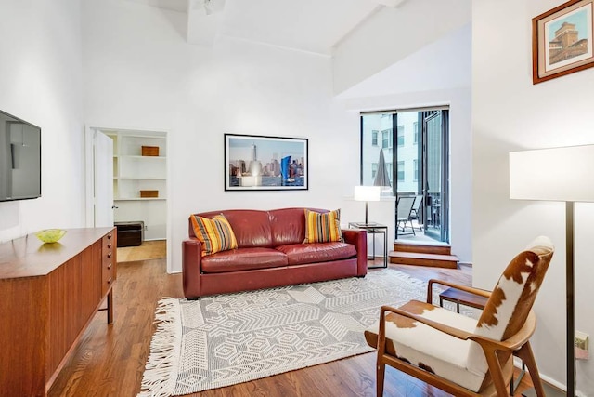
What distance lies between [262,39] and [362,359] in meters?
4.60

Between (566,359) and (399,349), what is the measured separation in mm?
958

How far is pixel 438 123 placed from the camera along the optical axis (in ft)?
17.2

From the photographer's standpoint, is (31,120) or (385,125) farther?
(385,125)

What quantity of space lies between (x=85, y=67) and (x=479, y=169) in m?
4.66

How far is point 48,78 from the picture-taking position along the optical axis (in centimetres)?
279

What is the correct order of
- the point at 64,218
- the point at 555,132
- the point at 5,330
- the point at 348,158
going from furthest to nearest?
the point at 348,158, the point at 64,218, the point at 555,132, the point at 5,330

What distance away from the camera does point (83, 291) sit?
72.0 inches

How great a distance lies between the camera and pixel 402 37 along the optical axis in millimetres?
3602

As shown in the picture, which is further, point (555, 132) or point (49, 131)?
point (49, 131)

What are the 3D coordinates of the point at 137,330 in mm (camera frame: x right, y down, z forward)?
(-1355, 1122, 2529)

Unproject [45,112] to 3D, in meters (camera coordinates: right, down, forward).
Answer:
(-2.31, -0.78, 2.72)

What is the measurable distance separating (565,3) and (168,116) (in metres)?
4.22

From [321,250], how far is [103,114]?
3393 mm

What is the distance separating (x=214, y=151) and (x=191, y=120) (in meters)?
0.54

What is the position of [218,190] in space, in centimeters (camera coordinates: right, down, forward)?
(-120, -13, 453)

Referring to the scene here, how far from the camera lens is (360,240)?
4.08 m

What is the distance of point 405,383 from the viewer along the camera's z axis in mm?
1866

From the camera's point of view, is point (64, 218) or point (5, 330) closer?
point (5, 330)

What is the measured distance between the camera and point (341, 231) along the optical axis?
430cm

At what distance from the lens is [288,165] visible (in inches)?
195

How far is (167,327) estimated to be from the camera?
2.57 metres

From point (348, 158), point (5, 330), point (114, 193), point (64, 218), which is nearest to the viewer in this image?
point (5, 330)
